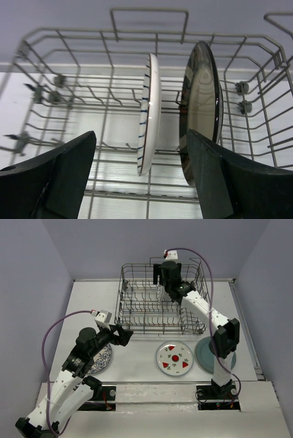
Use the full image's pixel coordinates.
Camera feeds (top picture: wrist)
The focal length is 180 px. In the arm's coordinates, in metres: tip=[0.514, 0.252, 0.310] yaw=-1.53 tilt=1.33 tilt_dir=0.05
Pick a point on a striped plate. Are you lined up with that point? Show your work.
Striped plate: pixel (149, 114)
Where the gripper would land if lowered vertically: (146, 155)
Offset right in the picture ≈ 0.006 m
Offset up in the picture ≈ 0.040 m
Picture right, in the arm's axes = (cos(yaw), sin(yaw)) = (cos(-1.53), sin(-1.53)) = (0.041, -0.999)
Picture up, in the arm's axes = (-sin(yaw), cos(yaw)) = (0.999, 0.041)
Move = offset right × picture right + offset up × picture up = 0.006 × (0.041, -0.999) + 0.040 × (0.999, 0.041) = (0.040, -0.004) m
New position = tip + move = (0.514, 0.252) + (0.040, -0.004) = (0.554, 0.248) m
Length of the move = √(0.040² + (-0.004)²) = 0.040 m
Lined up (within 0.02 m)? 0.040 ≥ 0.02, so no
